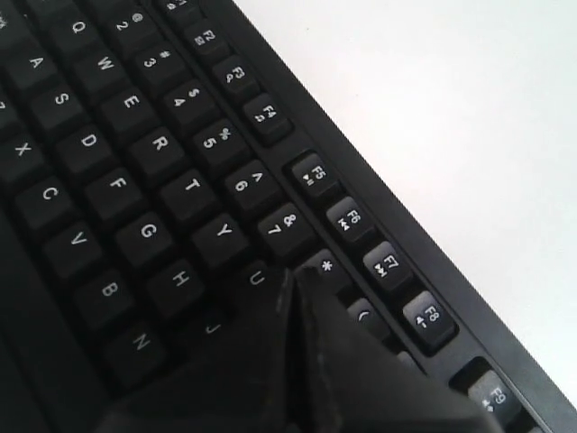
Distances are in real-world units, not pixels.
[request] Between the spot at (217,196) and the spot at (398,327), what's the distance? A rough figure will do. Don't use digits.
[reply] Seven centimetres.
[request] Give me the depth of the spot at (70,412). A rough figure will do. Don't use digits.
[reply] Thirteen centimetres.
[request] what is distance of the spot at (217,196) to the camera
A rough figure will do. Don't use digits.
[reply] Fifteen centimetres.
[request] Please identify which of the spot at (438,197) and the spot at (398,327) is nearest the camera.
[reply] The spot at (398,327).
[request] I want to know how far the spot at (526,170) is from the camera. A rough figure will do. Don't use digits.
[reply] Eighteen centimetres.
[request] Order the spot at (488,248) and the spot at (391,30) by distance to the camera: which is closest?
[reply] The spot at (488,248).
